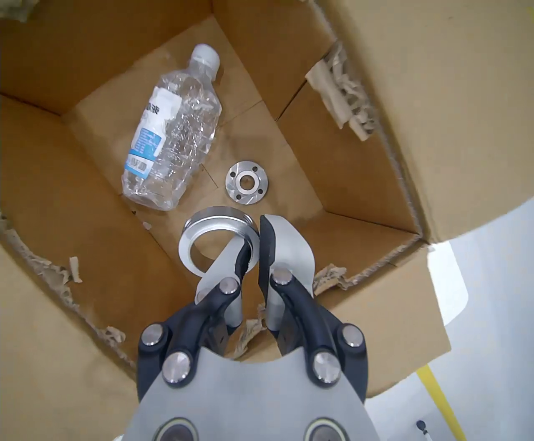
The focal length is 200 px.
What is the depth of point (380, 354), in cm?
17.4
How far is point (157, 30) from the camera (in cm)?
20.2
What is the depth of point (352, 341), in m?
0.067
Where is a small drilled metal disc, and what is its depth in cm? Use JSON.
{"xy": [230, 183], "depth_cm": 27.0}
